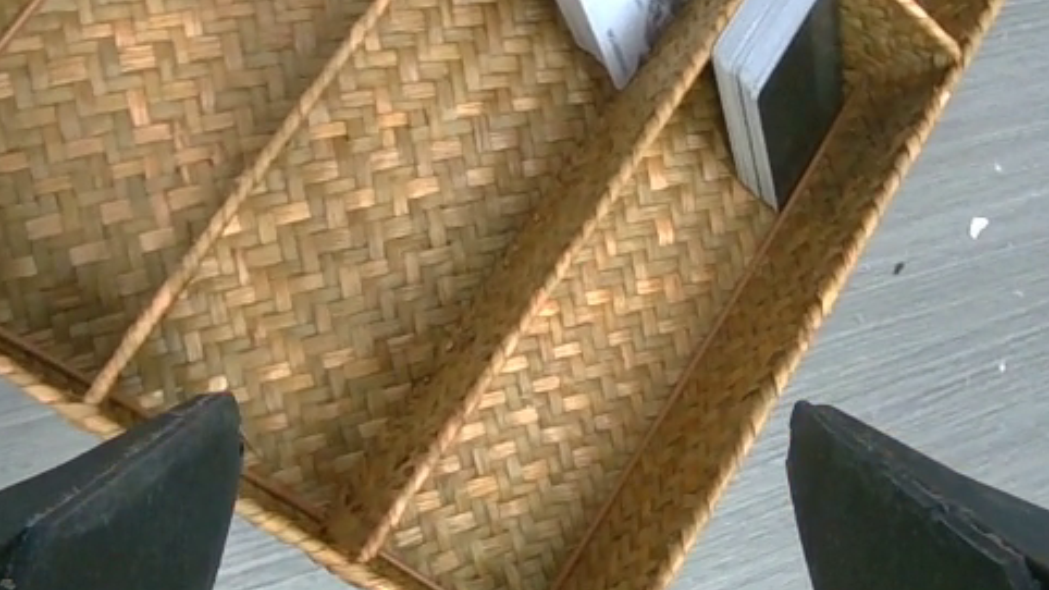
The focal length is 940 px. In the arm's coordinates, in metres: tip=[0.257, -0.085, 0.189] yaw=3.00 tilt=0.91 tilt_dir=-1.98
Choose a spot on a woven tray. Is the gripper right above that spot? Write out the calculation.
Woven tray: pixel (414, 192)
Spot straight below the gripper: (349, 345)
Gap right in the picture ≈ 0.022 m
Gap up in the picture ≈ 0.052 m
Picture right, in the arm's axes = (cos(yaw), sin(yaw)) = (cos(3.00), sin(3.00)) = (-0.990, 0.141)
Picture up, in the arm's axes = (-sin(yaw), cos(yaw)) = (-0.141, -0.990)
Move = gap right × picture right + gap up × picture up = 0.022 × (-0.990, 0.141) + 0.052 × (-0.141, -0.990) = (-0.029, -0.048) m
New position = tip + move = (0.257, -0.085) + (-0.029, -0.048) = (0.228, -0.133) m
Distance to move = √((-0.029)² + (-0.048)²) = 0.056 m
Lined up (within 0.02 m)? 0.056 ≥ 0.02, so no
